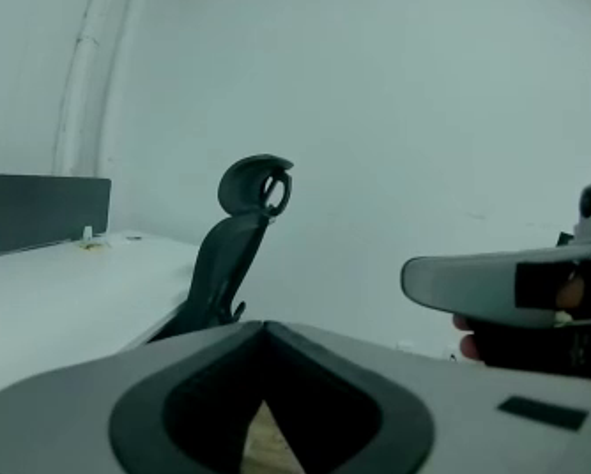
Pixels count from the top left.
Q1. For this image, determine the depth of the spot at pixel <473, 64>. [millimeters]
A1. Its depth is about 982 mm.

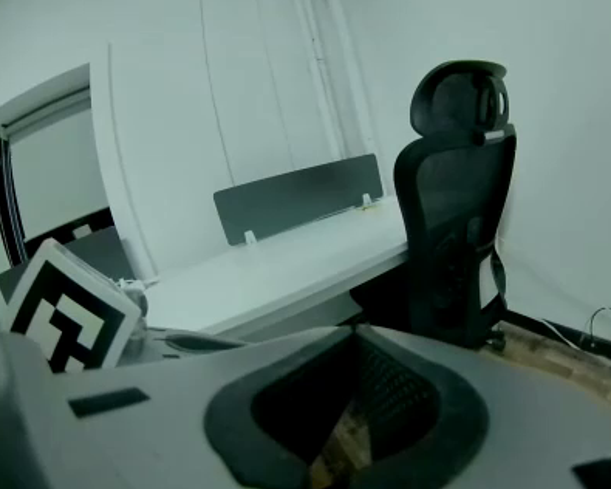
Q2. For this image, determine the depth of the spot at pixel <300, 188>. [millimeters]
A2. Its depth is about 1045 mm.

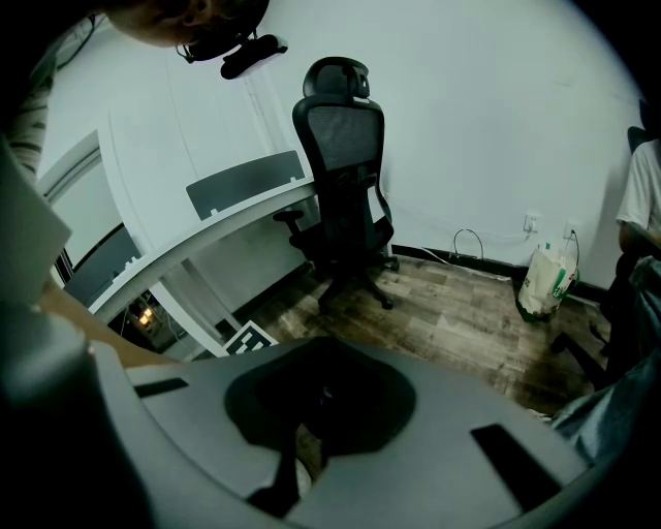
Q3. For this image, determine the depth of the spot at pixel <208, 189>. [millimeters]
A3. Its depth is about 747 mm.

